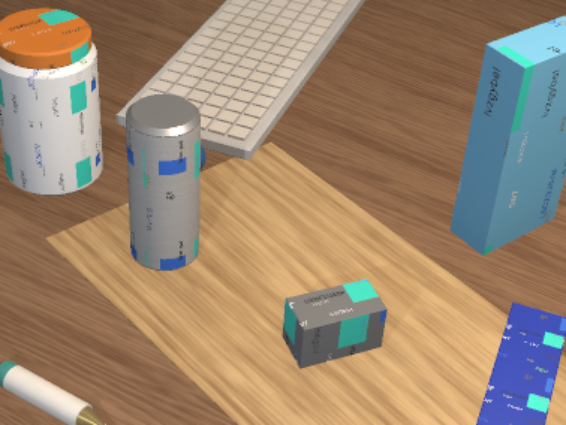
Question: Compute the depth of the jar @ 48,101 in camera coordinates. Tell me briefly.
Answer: From where the picture was taken, the jar @ 48,101 is about 85.6 cm away.

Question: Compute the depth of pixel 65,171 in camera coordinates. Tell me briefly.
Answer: From where the picture was taken, pixel 65,171 is about 90.1 cm away.

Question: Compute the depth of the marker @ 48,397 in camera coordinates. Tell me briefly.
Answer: From where the picture was taken, the marker @ 48,397 is about 72.9 cm away.

